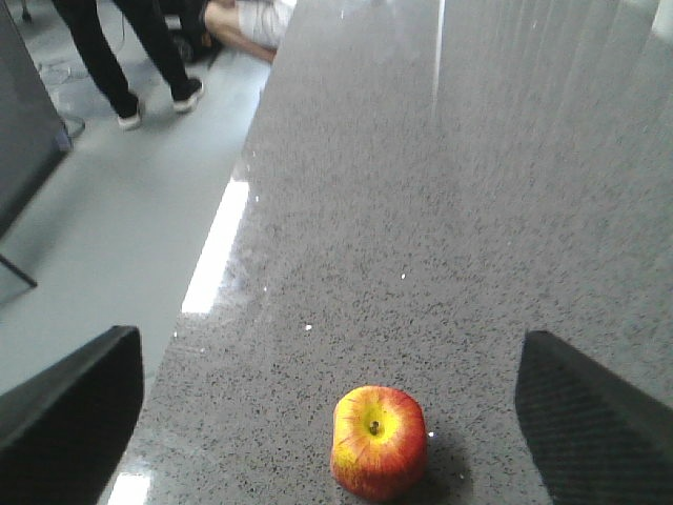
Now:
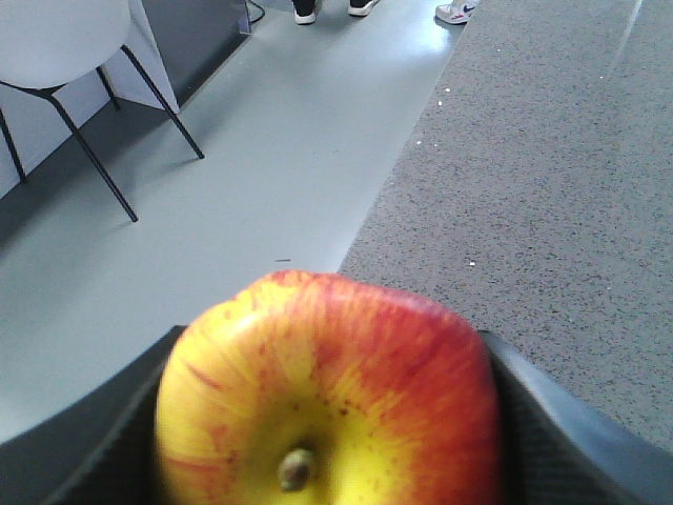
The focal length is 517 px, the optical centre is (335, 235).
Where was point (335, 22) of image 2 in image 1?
[163, 121]
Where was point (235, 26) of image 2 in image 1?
[52, 143]
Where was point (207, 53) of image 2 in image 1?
[24, 175]
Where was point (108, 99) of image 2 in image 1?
out of view
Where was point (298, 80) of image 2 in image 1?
[133, 183]
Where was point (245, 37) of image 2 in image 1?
[66, 152]
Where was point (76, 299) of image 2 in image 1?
out of view
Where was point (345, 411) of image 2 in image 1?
moved
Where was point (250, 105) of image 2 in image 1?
[84, 219]
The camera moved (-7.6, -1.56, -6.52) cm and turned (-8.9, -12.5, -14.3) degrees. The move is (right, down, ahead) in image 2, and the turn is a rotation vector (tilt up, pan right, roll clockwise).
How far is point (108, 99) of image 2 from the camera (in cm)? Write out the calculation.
Match in image 1: out of view, so can't triangulate
Estimated depth: about 221.7 cm
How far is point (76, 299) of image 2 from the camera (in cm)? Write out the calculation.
Match in image 1: out of view, so can't triangulate
Estimated depth: about 160.4 cm
